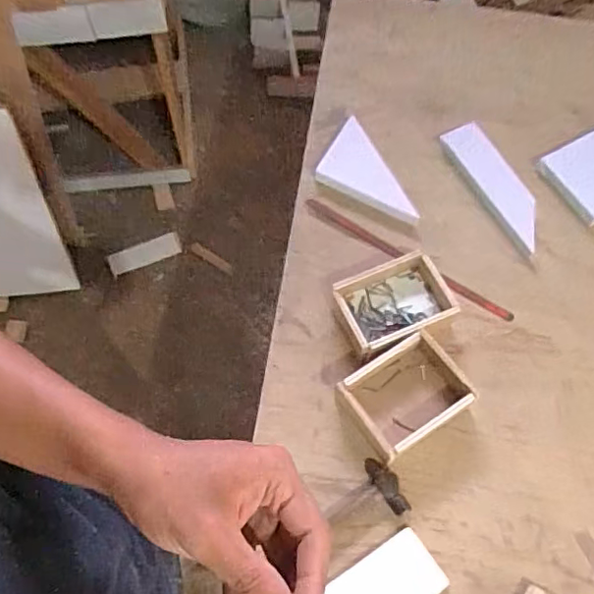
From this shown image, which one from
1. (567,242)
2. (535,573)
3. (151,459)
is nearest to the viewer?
(151,459)

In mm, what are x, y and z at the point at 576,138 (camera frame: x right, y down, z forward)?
(380, -209, 792)

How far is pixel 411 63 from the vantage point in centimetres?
87.8

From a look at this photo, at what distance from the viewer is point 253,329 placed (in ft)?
5.251

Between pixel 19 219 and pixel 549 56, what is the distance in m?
1.236

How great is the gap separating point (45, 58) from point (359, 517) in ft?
4.468

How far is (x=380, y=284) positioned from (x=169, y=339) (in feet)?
3.257

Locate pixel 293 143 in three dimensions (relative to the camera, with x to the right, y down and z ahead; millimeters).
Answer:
(-9, -454, 1804)

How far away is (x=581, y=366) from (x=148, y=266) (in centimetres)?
123.5

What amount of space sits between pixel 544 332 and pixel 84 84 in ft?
4.448

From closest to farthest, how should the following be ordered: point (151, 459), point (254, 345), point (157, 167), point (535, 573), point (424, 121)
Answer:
point (151, 459) → point (535, 573) → point (424, 121) → point (254, 345) → point (157, 167)

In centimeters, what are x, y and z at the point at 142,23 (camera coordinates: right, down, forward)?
(-31.9, -55.9, 127.8)

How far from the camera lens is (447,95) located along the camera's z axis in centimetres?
84.0

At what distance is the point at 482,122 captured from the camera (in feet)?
2.723

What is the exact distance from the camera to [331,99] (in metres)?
0.865

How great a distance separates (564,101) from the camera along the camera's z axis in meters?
0.845

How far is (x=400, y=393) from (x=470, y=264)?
21.3 centimetres

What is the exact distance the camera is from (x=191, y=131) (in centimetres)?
172.4

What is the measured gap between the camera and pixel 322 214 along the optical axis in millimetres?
778

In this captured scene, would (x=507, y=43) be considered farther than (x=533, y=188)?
Yes

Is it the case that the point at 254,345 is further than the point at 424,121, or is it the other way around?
the point at 254,345

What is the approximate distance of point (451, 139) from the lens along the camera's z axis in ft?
2.650

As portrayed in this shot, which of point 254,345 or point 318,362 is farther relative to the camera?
point 254,345
